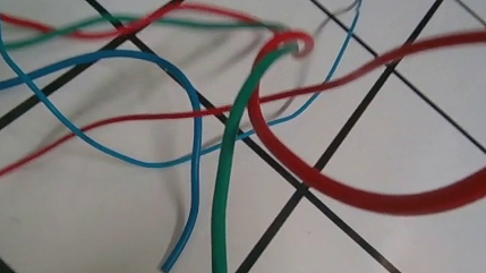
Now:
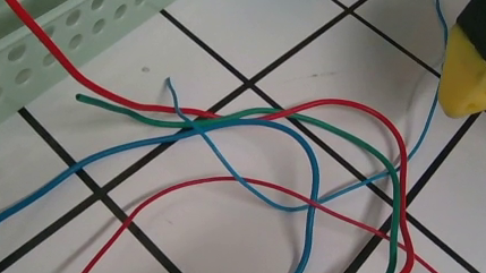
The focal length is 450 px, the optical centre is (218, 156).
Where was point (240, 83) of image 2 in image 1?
[116, 32]
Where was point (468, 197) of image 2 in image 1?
[373, 171]
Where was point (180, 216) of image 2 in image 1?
[30, 210]
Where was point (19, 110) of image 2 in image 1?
out of view
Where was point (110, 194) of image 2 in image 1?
out of view
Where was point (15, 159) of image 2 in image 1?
out of view
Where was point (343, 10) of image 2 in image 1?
out of view
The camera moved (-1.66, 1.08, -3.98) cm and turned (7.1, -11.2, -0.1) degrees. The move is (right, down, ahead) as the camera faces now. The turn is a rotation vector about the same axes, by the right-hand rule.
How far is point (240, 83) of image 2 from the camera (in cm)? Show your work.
Match in image 1: (116, 32)
Lens distortion: small
With the camera's turn undone = (116, 32) rotated by (-7.1, 11.2, 0.1) degrees = (207, 93)
Shift in x = 207 - 240 = -33 px
Pixels from centre = 207 - 218 = -11 px
Depth = (focal length · move right - pixels from centre · move ahead) / shift = (450 · (-1.66) - (-11) · (-3.98)) / (-33) = (-747 - 43.78) / (-33) = -790.78 / (-33) = 24.0 cm
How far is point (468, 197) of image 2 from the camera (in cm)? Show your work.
Match in image 1: (373, 171)
Lens distortion: small
With the camera's turn undone = (373, 171) rotated by (-7.1, 11.2, 0.1) degrees = (483, 232)
Shift in y = 232 - 197 = 35 px
Pixels from centre = 232 - 156 = 76 px
Depth = (focal length · move down - pixels from centre · move ahead) / shift = (450 · 1.08 - 76 · (-3.98)) / 35 = (486 - (-302.48)) / 35 = 788.48 / 35 = 22.5 cm
